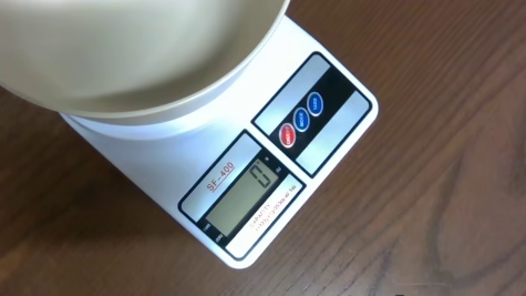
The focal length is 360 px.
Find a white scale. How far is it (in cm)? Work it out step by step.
Pixel: (244, 157)
Edge pixels: (150, 197), (301, 29)
Apparent size = sqrt((301 - 150)^2 + (197 - 29)^2) = 226 px
Physical size ≈ 15.2 cm
Depth = focal length * physical size / apparent size = 360 * 15.2 / 226 = 24.2 cm
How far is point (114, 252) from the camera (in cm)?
24.7
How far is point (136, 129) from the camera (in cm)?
22.1
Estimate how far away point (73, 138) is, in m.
0.255
